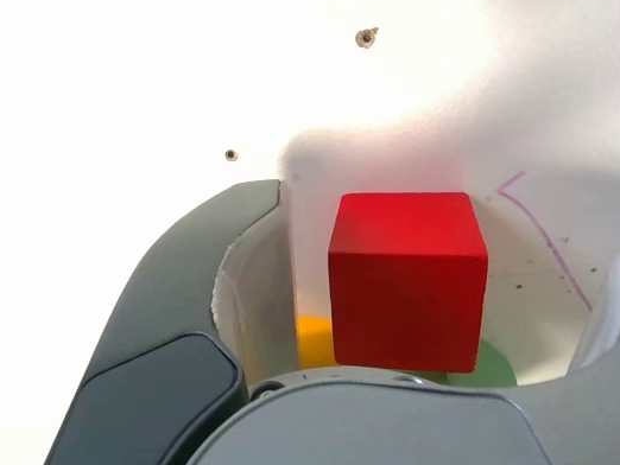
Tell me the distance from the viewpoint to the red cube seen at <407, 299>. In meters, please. I'd say 0.126m.
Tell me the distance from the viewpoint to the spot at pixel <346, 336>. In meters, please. I'd say 0.135m.
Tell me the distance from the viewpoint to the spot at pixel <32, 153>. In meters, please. I'd say 0.171m.
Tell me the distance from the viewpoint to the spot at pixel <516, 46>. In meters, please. I'd say 0.128m.
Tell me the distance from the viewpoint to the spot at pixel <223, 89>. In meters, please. I'd say 0.147m.
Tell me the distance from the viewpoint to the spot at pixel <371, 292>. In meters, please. I'd say 0.127m.
